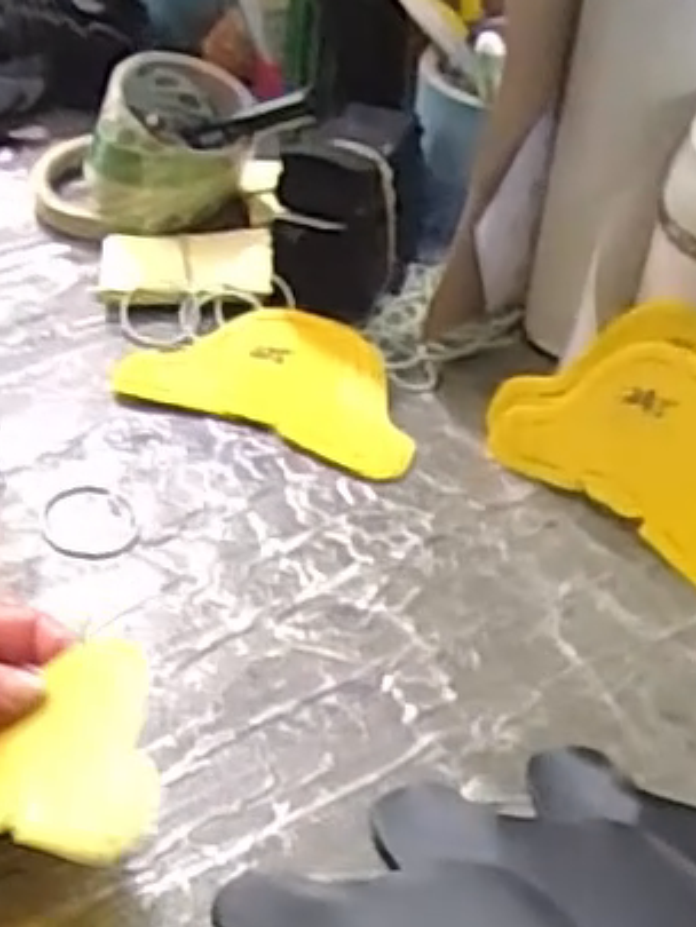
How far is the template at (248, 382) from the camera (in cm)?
68.4
